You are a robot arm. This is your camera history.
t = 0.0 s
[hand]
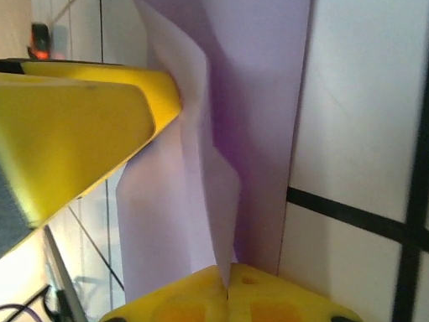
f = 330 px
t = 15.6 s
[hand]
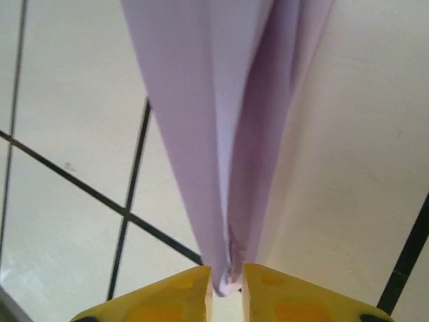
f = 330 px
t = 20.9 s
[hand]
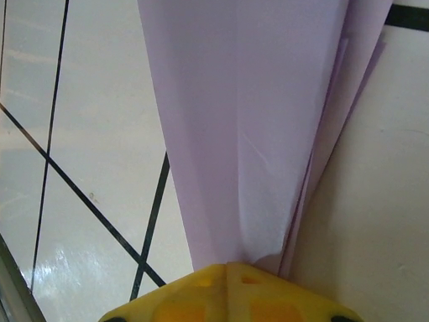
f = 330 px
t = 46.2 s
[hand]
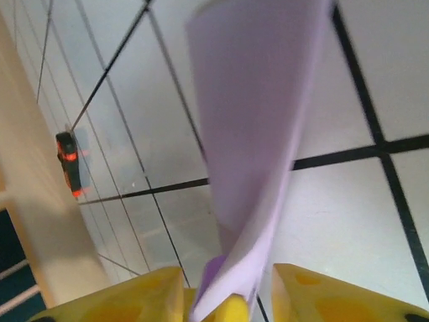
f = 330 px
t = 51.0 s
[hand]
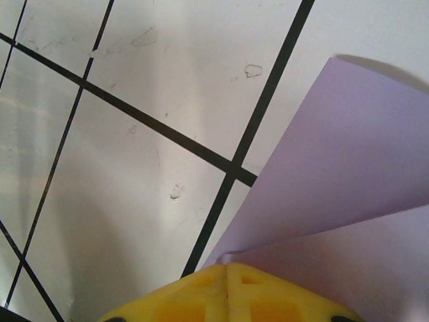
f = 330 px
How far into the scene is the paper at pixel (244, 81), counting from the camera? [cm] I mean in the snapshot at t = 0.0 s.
9.2 cm.
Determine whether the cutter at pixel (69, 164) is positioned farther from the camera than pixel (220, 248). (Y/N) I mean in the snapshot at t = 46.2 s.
Y.
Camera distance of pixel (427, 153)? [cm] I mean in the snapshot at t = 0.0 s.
5.5 cm.
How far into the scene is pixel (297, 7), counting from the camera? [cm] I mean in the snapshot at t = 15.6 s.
9.3 cm.
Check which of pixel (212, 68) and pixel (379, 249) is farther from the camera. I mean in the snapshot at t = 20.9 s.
Pixel (212, 68).
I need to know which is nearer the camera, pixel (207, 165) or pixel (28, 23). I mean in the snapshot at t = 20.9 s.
Pixel (207, 165).
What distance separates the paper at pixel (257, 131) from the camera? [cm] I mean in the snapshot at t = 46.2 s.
13.8 cm.
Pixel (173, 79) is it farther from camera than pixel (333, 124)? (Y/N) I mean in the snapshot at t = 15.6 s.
Y.
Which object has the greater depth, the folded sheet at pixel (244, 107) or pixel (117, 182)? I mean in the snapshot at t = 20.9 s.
Pixel (117, 182).
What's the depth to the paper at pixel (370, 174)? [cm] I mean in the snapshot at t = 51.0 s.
7.7 cm.
